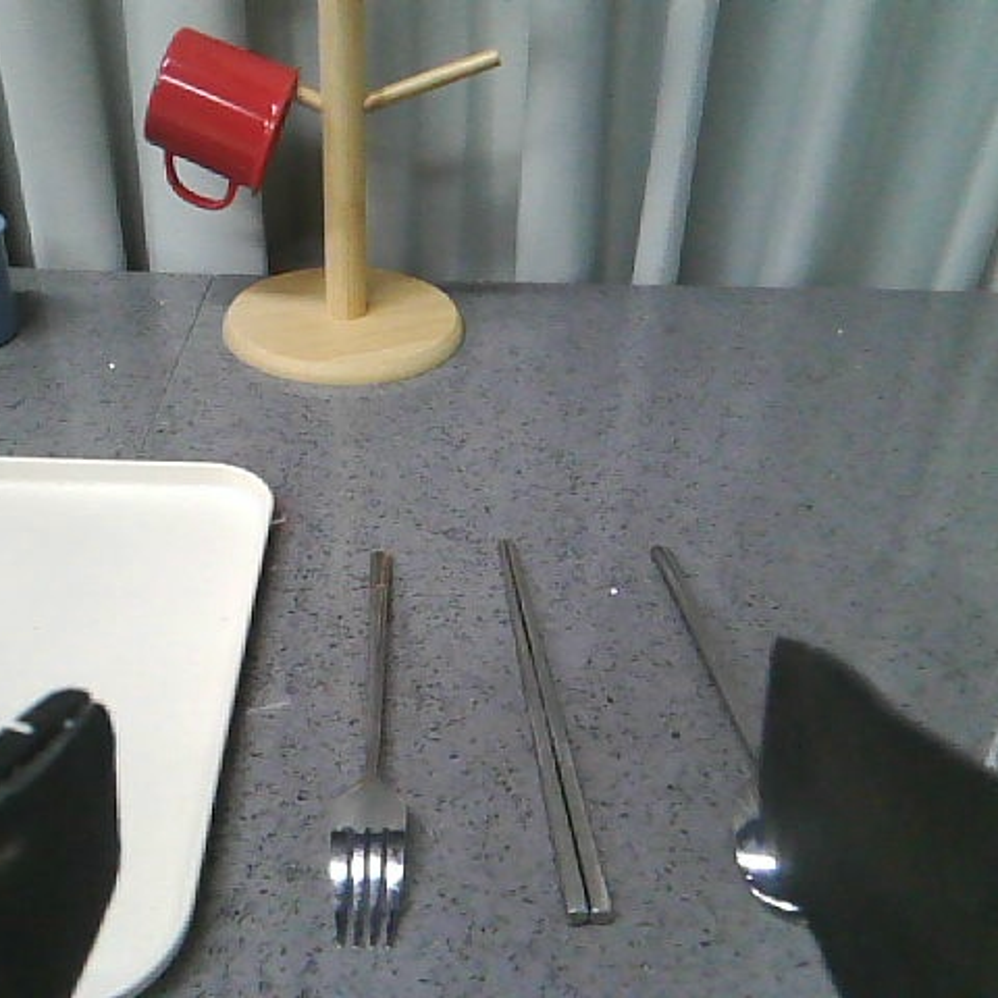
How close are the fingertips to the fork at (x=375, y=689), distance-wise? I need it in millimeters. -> 275 millimeters
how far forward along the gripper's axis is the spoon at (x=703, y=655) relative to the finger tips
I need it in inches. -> 10.3 inches
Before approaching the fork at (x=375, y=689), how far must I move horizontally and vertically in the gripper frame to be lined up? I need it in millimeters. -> 24 millimeters to the left / 140 millimeters down
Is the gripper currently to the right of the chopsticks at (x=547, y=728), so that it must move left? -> no
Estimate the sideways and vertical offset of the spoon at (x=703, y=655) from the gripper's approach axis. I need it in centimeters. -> 10.6 centimeters to the right / 14.1 centimeters down
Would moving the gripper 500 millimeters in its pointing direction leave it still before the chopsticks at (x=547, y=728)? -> no
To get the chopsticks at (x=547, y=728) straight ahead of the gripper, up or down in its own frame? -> down
